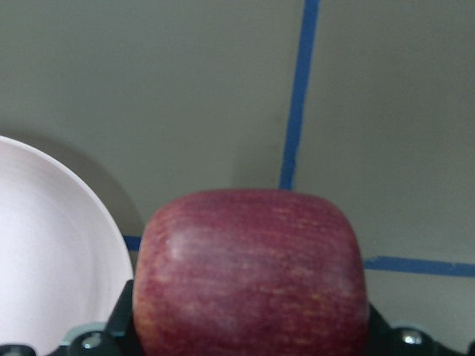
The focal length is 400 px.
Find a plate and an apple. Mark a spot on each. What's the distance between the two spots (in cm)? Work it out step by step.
Plate: at (30, 264), depth ≈ 24.7 cm
Apple: at (250, 308), depth ≈ 10.1 cm
Offset across the image ≈ 12.2 cm
Depth offset = 24.7 - 10.1 = 14.6 cm
Total distance = √(offset across the image² + depth offset²) = √(12.2² + 14.6²) = 19.0 cm
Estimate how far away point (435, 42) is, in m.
0.263
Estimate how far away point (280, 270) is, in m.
0.103
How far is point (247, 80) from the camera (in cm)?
25.6
